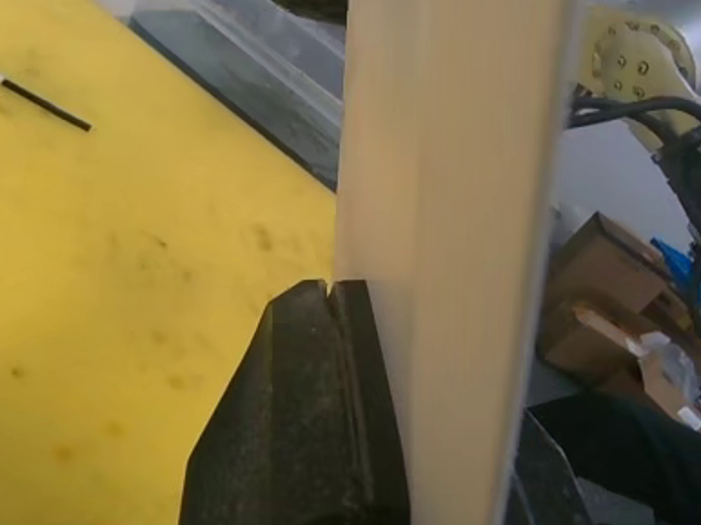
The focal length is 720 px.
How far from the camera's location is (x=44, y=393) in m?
0.20

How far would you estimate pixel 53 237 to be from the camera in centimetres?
25.4

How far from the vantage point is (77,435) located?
0.20m

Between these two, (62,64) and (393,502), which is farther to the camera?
(62,64)

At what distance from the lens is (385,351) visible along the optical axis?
0.07 meters

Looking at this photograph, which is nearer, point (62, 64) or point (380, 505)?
point (380, 505)

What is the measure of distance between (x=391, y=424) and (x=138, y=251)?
233mm

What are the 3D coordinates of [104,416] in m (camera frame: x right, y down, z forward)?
(-0.073, 0.046, 0.210)

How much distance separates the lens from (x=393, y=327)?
6.6cm

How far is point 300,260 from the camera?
0.35 meters

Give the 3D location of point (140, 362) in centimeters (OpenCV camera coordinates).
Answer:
(-7.0, 3.3, 23.5)

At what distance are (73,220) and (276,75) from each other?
20.0cm

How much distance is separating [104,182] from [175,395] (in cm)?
11.1

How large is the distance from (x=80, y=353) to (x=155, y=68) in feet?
0.80

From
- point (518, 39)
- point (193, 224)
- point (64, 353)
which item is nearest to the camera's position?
point (518, 39)

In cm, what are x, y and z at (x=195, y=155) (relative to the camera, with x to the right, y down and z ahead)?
(-8.0, -5.5, 36.5)

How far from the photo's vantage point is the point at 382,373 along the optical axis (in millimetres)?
68

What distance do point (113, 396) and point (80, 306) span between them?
0.04 metres

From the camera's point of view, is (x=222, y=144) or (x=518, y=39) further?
(x=222, y=144)

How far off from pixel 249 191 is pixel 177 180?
4.7cm

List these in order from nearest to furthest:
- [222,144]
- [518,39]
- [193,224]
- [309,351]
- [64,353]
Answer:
[518,39]
[309,351]
[64,353]
[193,224]
[222,144]

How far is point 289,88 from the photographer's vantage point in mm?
431

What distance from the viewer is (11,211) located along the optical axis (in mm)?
250
